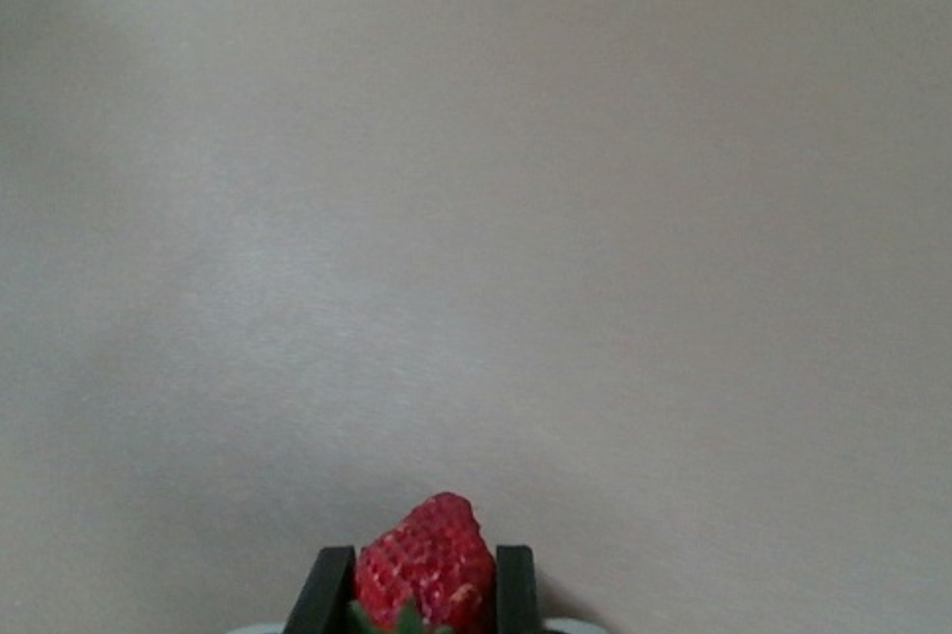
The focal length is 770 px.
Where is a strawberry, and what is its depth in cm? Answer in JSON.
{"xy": [424, 621], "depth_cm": 13.6}
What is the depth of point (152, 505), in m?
0.209
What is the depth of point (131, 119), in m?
0.275
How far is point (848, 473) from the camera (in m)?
0.173
